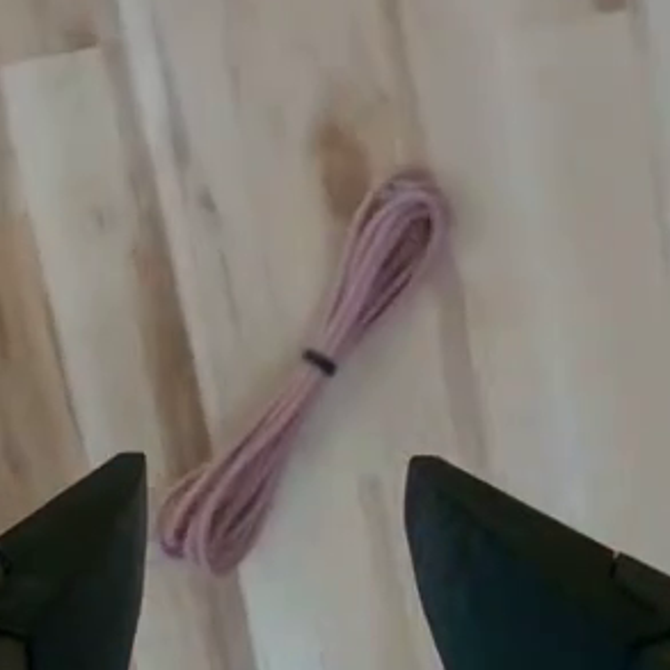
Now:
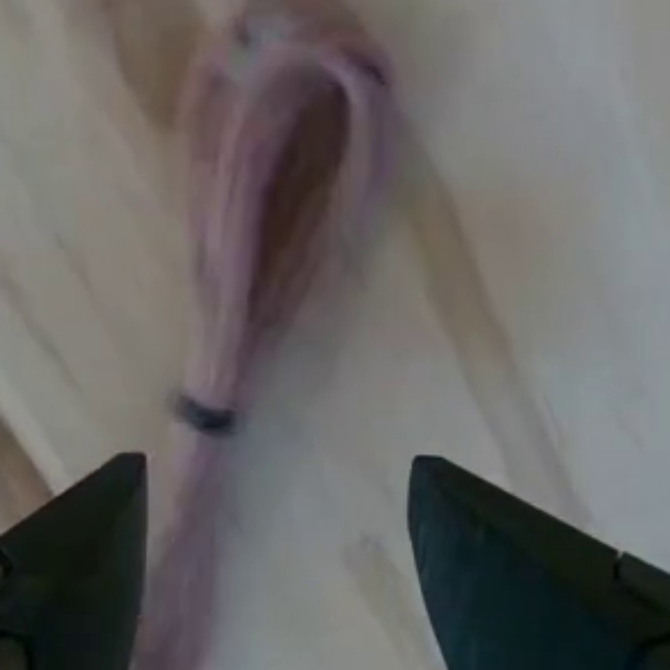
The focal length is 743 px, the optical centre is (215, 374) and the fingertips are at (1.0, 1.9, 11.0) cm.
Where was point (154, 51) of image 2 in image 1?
[342, 183]
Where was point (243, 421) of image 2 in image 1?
[333, 375]
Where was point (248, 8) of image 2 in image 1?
[393, 177]
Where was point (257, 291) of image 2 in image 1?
[365, 310]
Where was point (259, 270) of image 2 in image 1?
[369, 301]
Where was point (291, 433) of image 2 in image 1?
[354, 391]
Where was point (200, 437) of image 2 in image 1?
[312, 370]
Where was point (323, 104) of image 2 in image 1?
[421, 226]
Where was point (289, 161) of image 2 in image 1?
[397, 249]
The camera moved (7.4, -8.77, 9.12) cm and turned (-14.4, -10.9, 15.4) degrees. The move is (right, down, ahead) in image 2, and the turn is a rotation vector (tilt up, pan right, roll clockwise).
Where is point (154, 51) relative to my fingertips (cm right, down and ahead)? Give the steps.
Match in image 1: (342, 183)
Lens distortion: small
With the camera's turn undone = (342, 183) rotated by (14.4, 10.9, -15.4) degrees = (423, -103)
Parallax in x = 423 − 154 = 269 px
Pixels from centre = 423 − 215 = 208 px
Depth = (focal length × move right − pixels from centre × move ahead) ÷ parallax = (743 × 7.4 − 208 × 9.12) ÷ 269 = (5498.2 − 1896.96) ÷ 269 = 3601.24 ÷ 269 = 13.4 cm
Right of the camera = (x − centre x) × depth ÷ focal length = (154 − 215) × 13.4 ÷ 743 = -1.1 cm
Down from the camera = (y − centre y) × depth ÷ focal length = (51 − 374) × 13.4 ÷ 743 = -5.8 cm
From the fingertips = (right, down, depth) − fingertips = (-1.1, -5.8, 13.4) − (1.0, 1.9, 11.0) = (-2.1, -7.7, 2.4) cm
Between the fingers? no
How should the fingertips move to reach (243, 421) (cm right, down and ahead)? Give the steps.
Match in image 1: (333, 375)
Lens distortion: small
With the camera's turn undone = (333, 375) rotated by (14.4, 10.9, -15.4) degrees = (460, 126)
Parallax in y = 126 − 421 = -295 px
Pixels from centre = 126 − 374 = -248 px
Depth = (focal length × move down − pixels from centre × move ahead) ÷ parallax = (743 × (-8.77) − (-248) × 9.12) ÷ (-295) = (-6516.11 − (-2261.76)) ÷ (-295) = -4254.35 ÷ (-295) = 14.4 cm
Right of the camera = (x − centre x) × depth ÷ focal length = (243 − 215) × 14.4 ÷ 743 = 0.5 cm
Down from the camera = (y − centre y) × depth ÷ focal length = (421 − 374) × 14.4 ÷ 743 = 0.9 cm
From the fingertips = (right, down, depth) − fingertips = (0.5, 0.9, 14.4) − (1.0, 1.9, 11.0) = (-0.5, -1.0, 3.4) cm
Between the fingers? no
